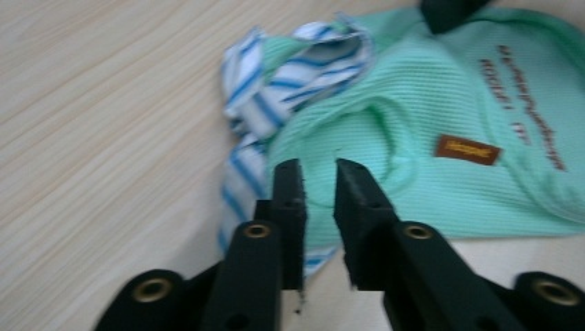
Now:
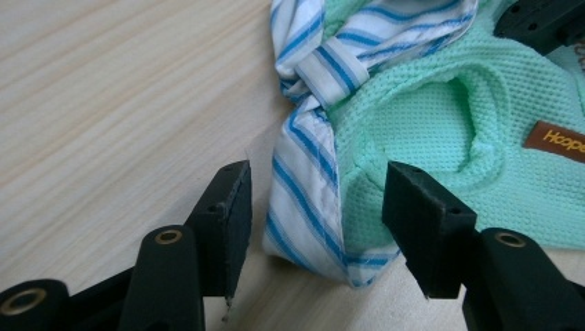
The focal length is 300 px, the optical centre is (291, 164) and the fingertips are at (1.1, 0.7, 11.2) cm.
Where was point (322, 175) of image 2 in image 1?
[254, 196]
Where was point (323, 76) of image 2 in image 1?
[256, 117]
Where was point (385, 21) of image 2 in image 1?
[306, 68]
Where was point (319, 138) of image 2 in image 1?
[253, 167]
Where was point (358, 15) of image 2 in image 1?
[284, 66]
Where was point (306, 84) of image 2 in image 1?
[246, 124]
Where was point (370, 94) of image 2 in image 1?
[292, 129]
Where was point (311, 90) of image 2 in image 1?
[249, 128]
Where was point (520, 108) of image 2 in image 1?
[426, 125]
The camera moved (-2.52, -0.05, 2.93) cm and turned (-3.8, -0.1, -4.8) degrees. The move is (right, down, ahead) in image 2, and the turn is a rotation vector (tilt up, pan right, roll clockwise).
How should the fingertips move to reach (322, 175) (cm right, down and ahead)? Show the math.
In image 1: (254, 196)
Lens distortion: small
Without the rotation = (254, 196) rotated by (3.8, 0.1, 4.8) degrees = (253, 173)
Disparity in x = 253 - 322 = -69 px
Pixels from centre = 253 - 291 = -38 px
Depth = (focal length * move right - pixels from centre * move ahead) / disparity = (300 * (-2.52) - (-38) * 2.93) / (-69) = (-756 - (-111.34)) / (-69) = -644.66 / (-69) = 9.3 cm
Right of the camera = (x - centre x) * depth / focal length = (322 - 291) * 9.3 / 300 = 1.0 cm
Down from the camera = (y - centre y) * depth / focal length = (175 - 164) * 9.3 / 300 = 0.3 cm
From the fingertips = (right, down, depth) - fingertips = (1.0, 0.3, 9.3) - (1.1, 0.7, 11.2) = (-0.1, -0.4, -1.9) cm
Is that point where the fingertips would close? yes
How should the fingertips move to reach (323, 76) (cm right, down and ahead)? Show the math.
In image 1: (256, 117)
Lens distortion: small
Without the rotation = (256, 117) rotated by (3.8, 0.1, 4.8) degrees = (261, 94)
Disparity in x = 261 - 323 = -62 px
Pixels from centre = 261 - 291 = -30 px
Depth = (focal length * move right - pixels from centre * move ahead) / disparity = (300 * (-2.52) - (-30) * 2.93) / (-62) = (-756 - (-87.9)) / (-62) = -668.1 / (-62) = 10.8 cm
Right of the camera = (x - centre x) * depth / focal length = (323 - 291) * 10.8 / 300 = 1.2 cm
Down from the camera = (y - centre y) * depth / focal length = (76 - 164) * 10.8 / 300 = -3.2 cm
From the fingertips = (right, down, depth) - fingertips = (1.2, -3.2, 10.8) - (1.1, 0.7, 11.2) = (0.1, -3.9, -0.4) cm
Is that point where the fingertips would close? no
